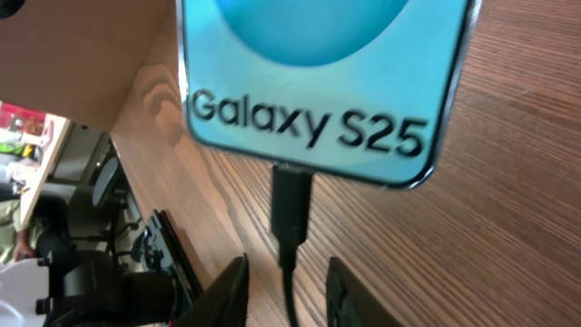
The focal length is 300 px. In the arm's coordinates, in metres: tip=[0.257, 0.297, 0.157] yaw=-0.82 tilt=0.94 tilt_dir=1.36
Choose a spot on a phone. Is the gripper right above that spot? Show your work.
Phone: at (320, 77)
Spot straight below the gripper: (425, 261)
Gap right in the image ≈ 0.032 m, after correcting for the viewing angle (in raw pixels, the point is left of the landing spot)
Gap up in the image ≈ 0.044 m
Image right, in the arm's axes = (cos(yaw), sin(yaw)) = (cos(-0.82), sin(-0.82)) = (0.682, -0.731)
Image up, in the arm's axes = (-sin(yaw), cos(yaw)) = (0.731, 0.682)
Move = gap right · image right + gap up · image up = 0.032 · (0.682, -0.731) + 0.044 · (0.731, 0.682) = (0.054, 0.007) m
Target = tip + move = (0.257, 0.297) + (0.054, 0.007) = (0.311, 0.304) m
Length of the move = √(0.054² + 0.007²) = 0.054 m
Lined up (within 0.02 m)? 0.054 ≥ 0.02, so no
